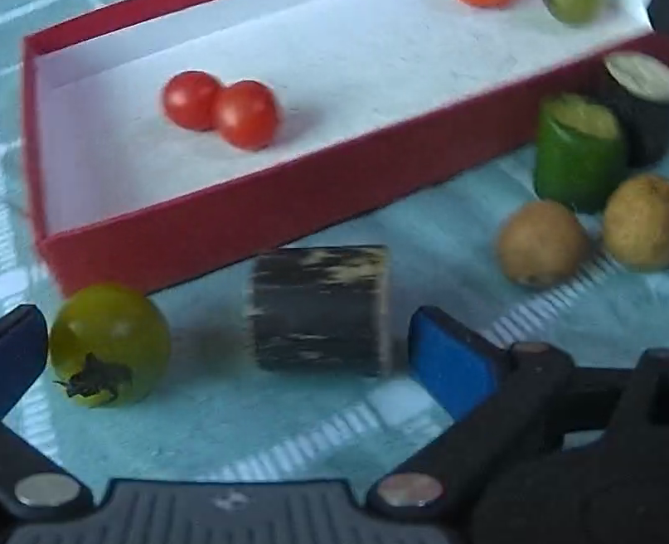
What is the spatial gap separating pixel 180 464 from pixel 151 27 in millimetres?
247

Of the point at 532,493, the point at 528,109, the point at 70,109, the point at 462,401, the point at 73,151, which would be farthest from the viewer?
the point at 70,109

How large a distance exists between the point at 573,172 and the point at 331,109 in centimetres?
10.9

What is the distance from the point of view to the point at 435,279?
0.187 metres

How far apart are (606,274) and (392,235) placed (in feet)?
0.233

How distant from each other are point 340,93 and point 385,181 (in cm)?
7.8

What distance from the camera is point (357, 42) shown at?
29.5 cm

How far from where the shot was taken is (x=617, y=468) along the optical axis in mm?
68

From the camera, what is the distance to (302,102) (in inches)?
10.20

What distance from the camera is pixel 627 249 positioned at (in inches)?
6.75

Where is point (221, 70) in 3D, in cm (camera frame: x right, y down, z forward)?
(-5.4, -9.8, 28.6)

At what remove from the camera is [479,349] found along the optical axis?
0.113 meters

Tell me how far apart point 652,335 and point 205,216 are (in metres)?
0.134

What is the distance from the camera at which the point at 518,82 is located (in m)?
0.196

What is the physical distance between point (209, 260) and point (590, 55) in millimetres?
153

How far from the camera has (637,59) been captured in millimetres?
207

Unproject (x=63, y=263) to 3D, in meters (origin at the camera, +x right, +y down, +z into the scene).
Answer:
(-0.077, -0.001, 0.166)

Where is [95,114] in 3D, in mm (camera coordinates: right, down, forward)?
(-113, -74, 272)

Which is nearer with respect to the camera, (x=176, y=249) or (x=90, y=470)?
(x=90, y=470)

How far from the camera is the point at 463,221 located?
0.203 metres

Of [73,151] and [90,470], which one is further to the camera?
[73,151]

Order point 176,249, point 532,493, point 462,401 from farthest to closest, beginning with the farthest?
point 176,249 → point 462,401 → point 532,493

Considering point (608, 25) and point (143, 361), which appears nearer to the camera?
point (143, 361)
